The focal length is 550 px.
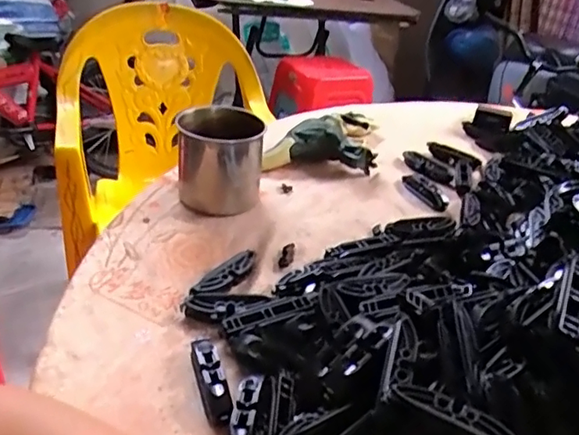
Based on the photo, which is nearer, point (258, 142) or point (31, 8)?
point (258, 142)

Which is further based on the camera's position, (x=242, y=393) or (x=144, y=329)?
(x=144, y=329)

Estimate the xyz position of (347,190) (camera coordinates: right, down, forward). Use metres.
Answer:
(0.071, -0.033, 0.674)

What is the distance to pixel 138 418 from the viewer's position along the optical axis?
368 mm

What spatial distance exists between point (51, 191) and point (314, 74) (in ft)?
3.49

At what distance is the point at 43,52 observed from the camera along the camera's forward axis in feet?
6.29

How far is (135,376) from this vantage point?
0.40 metres

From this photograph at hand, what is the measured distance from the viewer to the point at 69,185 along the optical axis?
1.22m

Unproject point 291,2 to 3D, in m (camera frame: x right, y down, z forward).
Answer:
(0.010, -0.872, 2.239)

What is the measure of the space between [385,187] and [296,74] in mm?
1439

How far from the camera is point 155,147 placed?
1.63m

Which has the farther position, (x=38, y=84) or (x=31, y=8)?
(x=31, y=8)

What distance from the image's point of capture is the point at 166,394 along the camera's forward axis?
0.39m

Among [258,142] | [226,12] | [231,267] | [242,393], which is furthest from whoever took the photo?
[226,12]

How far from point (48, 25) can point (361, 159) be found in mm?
2412

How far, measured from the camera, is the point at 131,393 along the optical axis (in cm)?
38.4

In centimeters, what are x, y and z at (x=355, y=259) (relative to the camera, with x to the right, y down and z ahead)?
(6.2, 3.9, 51.8)

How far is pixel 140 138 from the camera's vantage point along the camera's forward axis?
1607 millimetres

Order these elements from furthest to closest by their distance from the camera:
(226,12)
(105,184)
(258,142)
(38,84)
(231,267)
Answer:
(226,12) > (38,84) > (105,184) > (258,142) > (231,267)

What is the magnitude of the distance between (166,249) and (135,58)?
47.08 inches

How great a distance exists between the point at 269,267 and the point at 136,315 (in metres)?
0.13

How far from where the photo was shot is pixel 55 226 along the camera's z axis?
1.86 m

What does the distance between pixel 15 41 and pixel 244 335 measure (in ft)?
5.66
